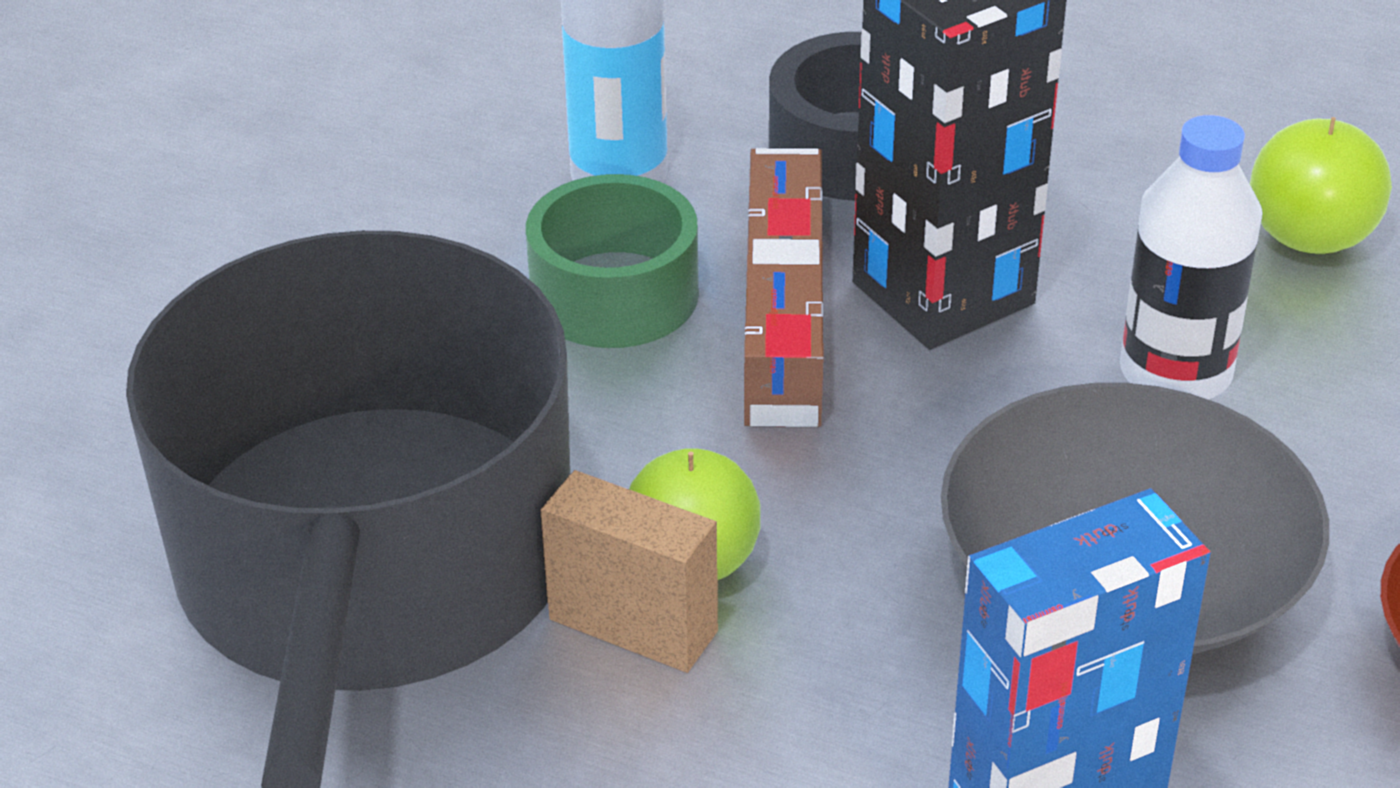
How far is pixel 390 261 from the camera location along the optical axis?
3.835 ft

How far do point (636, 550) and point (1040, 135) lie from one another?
0.327 metres

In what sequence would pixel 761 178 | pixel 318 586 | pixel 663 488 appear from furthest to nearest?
pixel 761 178
pixel 663 488
pixel 318 586

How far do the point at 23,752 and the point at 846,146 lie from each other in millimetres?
564

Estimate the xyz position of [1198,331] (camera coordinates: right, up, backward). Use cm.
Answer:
(25.2, 3.2, -120.1)

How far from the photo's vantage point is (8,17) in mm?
1529

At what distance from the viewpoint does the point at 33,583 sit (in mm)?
1142

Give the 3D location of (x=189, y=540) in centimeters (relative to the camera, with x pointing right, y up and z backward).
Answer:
(-22.7, -6.5, -106.0)

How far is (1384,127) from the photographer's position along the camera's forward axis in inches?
55.84

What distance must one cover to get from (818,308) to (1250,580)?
25.8 cm

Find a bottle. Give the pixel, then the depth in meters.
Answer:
(1192, 265), 1.174 meters

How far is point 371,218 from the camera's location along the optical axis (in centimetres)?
136.1

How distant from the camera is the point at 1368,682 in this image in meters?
1.085

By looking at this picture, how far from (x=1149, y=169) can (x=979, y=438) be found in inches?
12.05

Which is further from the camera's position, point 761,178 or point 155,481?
point 761,178

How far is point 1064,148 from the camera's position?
1406 mm

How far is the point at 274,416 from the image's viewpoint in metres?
1.208

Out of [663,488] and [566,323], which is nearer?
[663,488]
